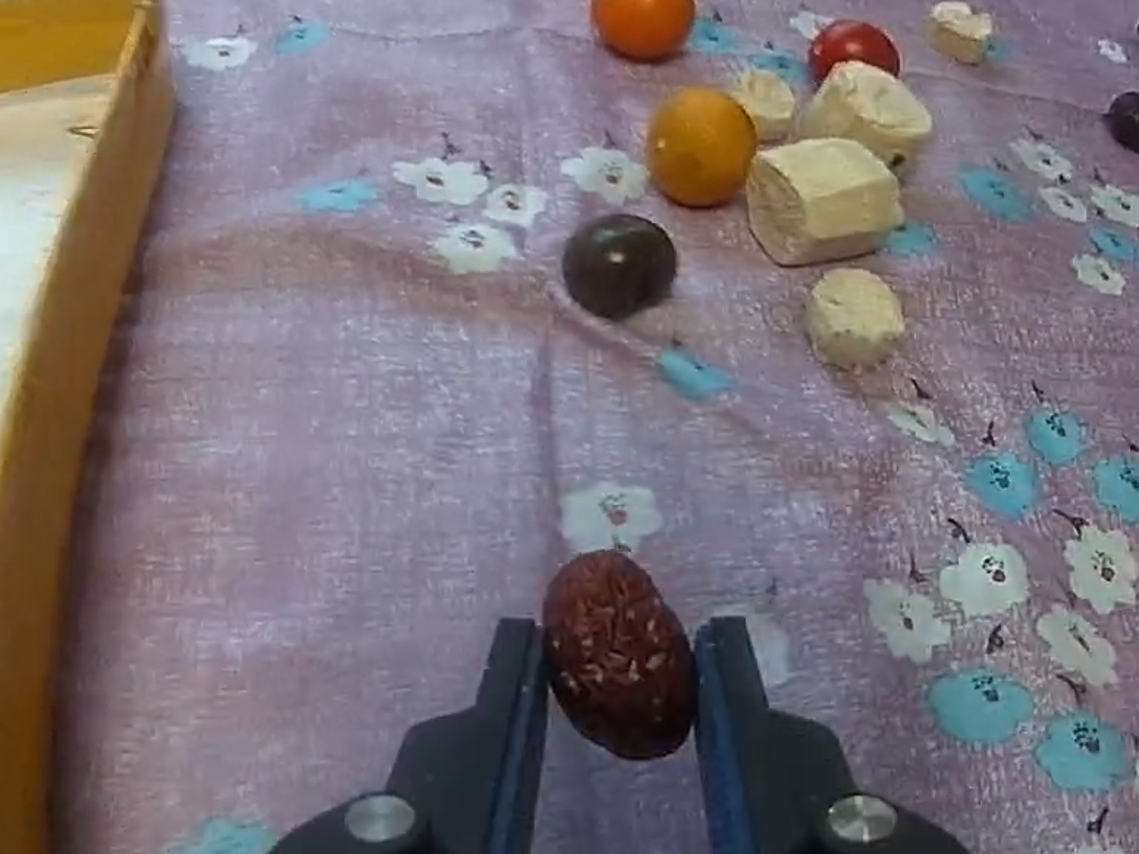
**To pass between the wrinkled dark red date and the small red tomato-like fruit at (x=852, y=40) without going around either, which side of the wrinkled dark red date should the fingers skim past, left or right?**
Right

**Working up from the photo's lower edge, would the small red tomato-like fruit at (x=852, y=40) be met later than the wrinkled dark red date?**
Yes

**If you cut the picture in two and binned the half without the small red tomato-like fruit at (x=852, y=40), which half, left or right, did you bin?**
Left

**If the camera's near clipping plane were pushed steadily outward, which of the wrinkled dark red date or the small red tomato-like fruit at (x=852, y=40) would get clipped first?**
The wrinkled dark red date

